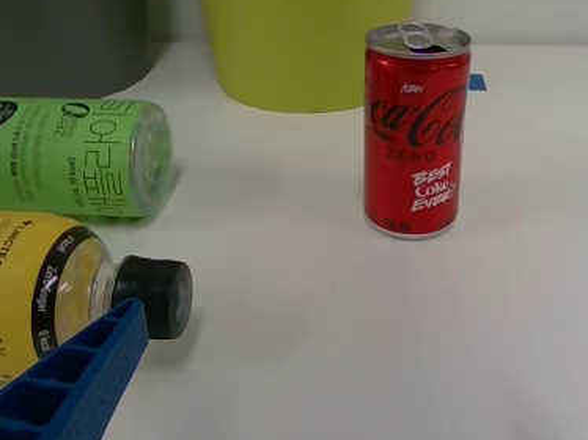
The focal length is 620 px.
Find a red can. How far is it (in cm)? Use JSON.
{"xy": [415, 101], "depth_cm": 28.7}
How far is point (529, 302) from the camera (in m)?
0.29
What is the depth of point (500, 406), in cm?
23.5
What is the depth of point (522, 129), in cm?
45.3
